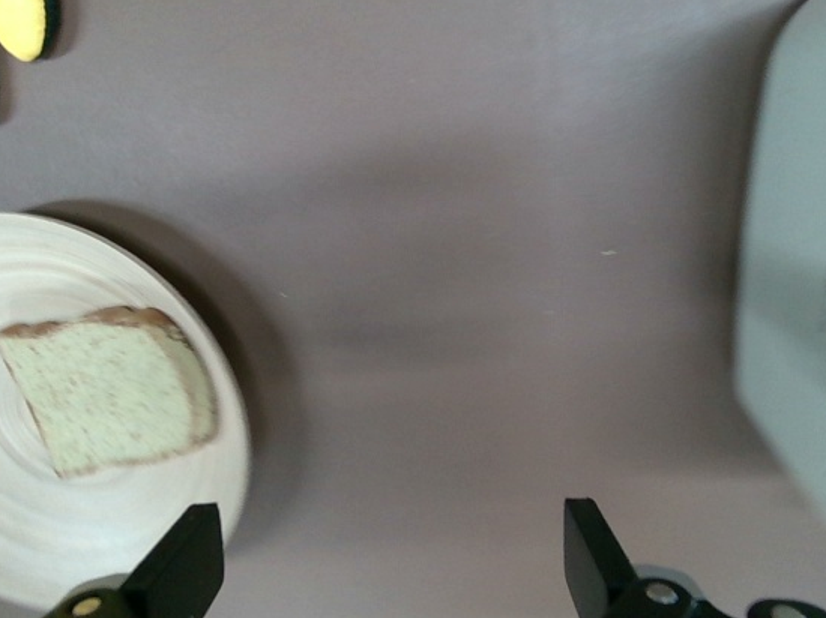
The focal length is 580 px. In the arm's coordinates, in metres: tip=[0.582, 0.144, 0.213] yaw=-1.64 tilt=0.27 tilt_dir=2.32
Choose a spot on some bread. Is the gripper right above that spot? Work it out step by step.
Bread: at (113, 380)
Spot straight below the gripper: (472, 292)
Offset right in the image ≈ -0.228 m
Offset up in the image ≈ -0.055 m
Image right, in the arm's axes = (cos(yaw), sin(yaw)) = (cos(-1.64), sin(-1.64)) = (-0.069, -0.998)
Image up, in the arm's axes = (-sin(yaw), cos(yaw)) = (0.998, -0.069)
Move = offset right * image right + offset up * image up = -0.228 * (-0.069, -0.998) + (-0.055) * (0.998, -0.069) = (-0.039, 0.231) m
Target = tip + move = (0.582, 0.144) + (-0.039, 0.231) = (0.543, 0.375) m
Length of the move = sqrt((-0.039)^2 + 0.231^2) = 0.234 m
Lined up (within 0.02 m)? 0.234 >= 0.02, so no
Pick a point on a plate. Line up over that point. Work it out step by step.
Plate: at (32, 533)
Spot straight below the gripper: (472, 292)
Offset right in the image ≈ -0.348 m
Offset up in the image ≈ -0.210 m
Image right, in the arm's axes = (cos(yaw), sin(yaw)) = (cos(-1.64), sin(-1.64)) = (-0.069, -0.998)
Image up, in the arm's axes = (-sin(yaw), cos(yaw)) = (0.998, -0.069)
Move = offset right * image right + offset up * image up = -0.348 * (-0.069, -0.998) + (-0.210) * (0.998, -0.069) = (-0.186, 0.362) m
Target = tip + move = (0.582, 0.144) + (-0.186, 0.362) = (0.396, 0.506) m
Length of the move = sqrt((-0.186)^2 + 0.362^2) = 0.407 m
Lined up before moving (within 0.02 m)? 0.407 >= 0.02, so no
